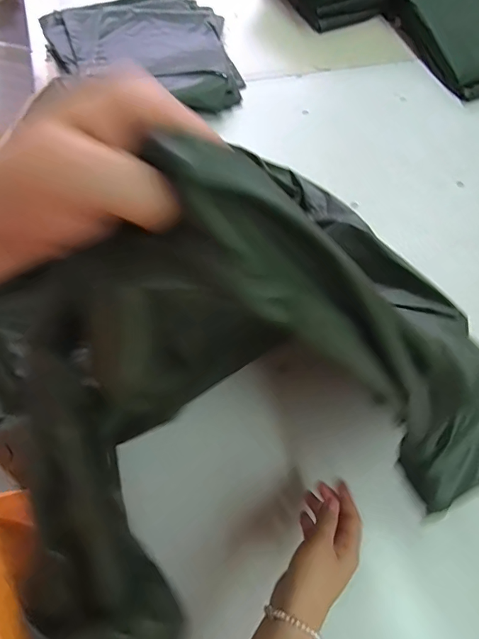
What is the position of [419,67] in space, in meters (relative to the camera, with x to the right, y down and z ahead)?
(0.397, -0.555, 0.839)

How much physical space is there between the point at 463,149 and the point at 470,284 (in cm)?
29.7

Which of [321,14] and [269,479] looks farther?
[321,14]

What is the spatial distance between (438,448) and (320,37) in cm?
92.9

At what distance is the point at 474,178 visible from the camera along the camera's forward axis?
0.720 m

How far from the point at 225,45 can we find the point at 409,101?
0.407 metres

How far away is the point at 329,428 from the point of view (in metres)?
0.497

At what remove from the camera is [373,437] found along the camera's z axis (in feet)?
1.544

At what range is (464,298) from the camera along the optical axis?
0.626 m

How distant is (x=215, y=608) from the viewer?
0.438 meters

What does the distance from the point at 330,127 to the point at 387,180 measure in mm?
164

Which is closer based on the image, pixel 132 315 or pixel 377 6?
pixel 132 315

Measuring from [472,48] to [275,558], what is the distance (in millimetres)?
1040

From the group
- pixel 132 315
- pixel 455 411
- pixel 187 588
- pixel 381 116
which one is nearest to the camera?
pixel 132 315

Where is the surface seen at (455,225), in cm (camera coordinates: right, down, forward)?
(38.4, -16.8, 68.3)

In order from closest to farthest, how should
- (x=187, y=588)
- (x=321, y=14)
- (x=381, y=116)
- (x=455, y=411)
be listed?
(x=455, y=411), (x=187, y=588), (x=381, y=116), (x=321, y=14)

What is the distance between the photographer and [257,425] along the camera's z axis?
0.528 meters

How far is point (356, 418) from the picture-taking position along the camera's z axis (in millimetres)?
487

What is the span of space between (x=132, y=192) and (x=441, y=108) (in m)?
0.885

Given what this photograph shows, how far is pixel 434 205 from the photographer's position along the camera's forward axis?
2.278ft

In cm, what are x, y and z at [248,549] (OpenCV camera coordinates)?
(1.1, 26.3, 46.1)

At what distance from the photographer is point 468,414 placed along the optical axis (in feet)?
1.083

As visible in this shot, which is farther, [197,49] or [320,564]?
[197,49]
